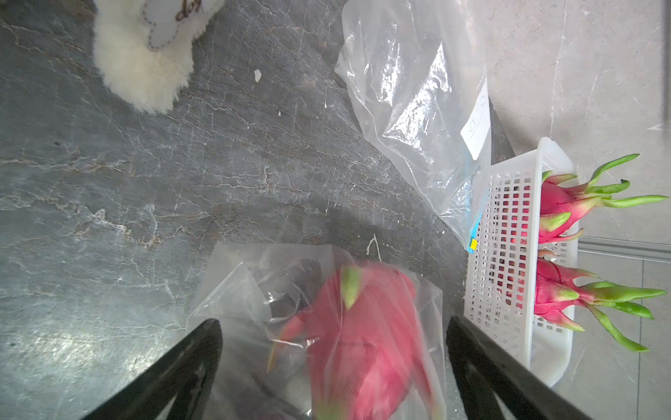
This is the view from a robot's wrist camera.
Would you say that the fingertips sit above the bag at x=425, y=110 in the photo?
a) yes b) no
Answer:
b
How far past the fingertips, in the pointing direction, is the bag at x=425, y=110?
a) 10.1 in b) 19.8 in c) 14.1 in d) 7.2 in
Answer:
d
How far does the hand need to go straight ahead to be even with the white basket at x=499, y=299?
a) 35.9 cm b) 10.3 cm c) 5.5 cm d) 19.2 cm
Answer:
d
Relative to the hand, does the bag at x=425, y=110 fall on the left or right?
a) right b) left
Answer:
a
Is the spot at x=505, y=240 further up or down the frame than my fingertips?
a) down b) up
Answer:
b
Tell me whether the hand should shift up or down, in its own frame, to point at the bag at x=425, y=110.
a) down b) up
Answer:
b
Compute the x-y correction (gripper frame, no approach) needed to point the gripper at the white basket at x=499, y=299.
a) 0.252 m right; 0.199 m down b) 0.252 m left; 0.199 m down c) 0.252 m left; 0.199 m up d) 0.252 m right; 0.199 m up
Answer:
a
